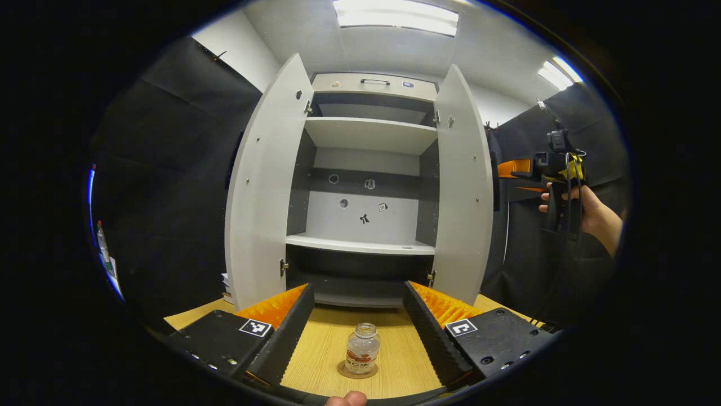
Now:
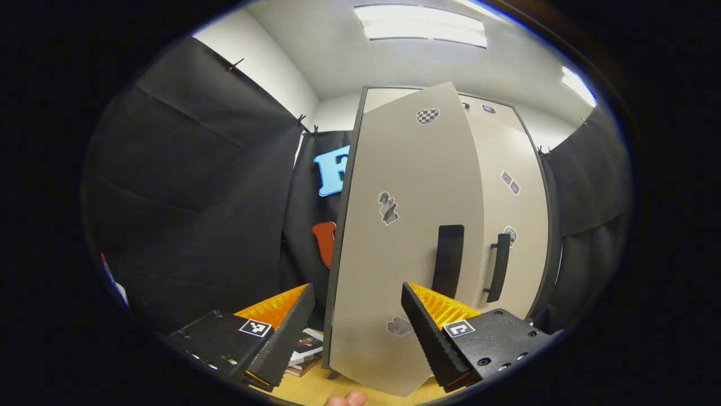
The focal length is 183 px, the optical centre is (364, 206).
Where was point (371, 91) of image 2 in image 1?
[321, 75]
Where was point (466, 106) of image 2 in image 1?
[388, 84]
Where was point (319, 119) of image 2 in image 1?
hidden
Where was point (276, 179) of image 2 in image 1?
hidden
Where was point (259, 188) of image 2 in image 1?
[232, 153]
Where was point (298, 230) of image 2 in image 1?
hidden
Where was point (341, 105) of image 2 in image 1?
hidden
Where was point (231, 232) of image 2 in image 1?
[209, 189]
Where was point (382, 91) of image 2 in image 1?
[326, 76]
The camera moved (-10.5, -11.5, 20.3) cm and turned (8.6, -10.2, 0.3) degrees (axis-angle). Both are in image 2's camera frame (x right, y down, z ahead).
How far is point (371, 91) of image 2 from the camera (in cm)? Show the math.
In image 1: (321, 75)
Lens distortion: too large to triangulate
Depth ≈ 44.9 cm
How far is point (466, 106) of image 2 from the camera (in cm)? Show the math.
In image 1: (388, 84)
Lens distortion: too large to triangulate
Depth ≈ 38.5 cm
